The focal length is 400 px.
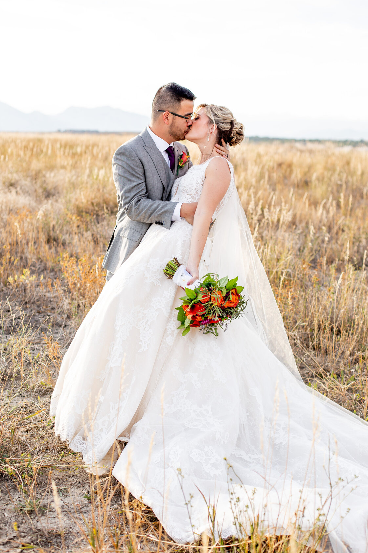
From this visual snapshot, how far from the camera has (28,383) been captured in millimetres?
3135

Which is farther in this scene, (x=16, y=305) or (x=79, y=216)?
(x=79, y=216)

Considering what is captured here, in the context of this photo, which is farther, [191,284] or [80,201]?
[80,201]

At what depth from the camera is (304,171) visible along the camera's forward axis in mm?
10098

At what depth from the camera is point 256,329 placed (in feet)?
9.49

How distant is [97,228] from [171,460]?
4447mm

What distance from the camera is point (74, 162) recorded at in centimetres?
985

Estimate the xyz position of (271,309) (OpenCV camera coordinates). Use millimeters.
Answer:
(639, 241, 2954)

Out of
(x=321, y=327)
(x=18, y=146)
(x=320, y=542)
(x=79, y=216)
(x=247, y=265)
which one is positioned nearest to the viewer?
(x=320, y=542)

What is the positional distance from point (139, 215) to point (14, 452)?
5.29 feet

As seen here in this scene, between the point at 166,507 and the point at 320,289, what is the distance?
307cm

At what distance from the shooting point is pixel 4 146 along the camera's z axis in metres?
10.6

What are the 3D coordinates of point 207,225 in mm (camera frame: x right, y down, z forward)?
(143, -312, 2485)

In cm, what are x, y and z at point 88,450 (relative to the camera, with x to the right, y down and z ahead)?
(-55, 100, 233)

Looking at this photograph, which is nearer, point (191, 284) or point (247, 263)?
point (191, 284)

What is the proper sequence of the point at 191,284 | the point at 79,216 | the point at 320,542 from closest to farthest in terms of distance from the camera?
the point at 320,542, the point at 191,284, the point at 79,216

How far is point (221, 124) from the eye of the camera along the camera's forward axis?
267cm

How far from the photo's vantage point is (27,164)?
9162 mm

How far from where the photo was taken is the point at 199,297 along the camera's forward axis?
2209 mm

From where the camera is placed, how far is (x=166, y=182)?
9.16 ft

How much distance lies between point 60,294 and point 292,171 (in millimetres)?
7869

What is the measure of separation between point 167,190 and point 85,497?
6.37ft

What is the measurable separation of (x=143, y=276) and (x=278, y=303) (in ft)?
6.30
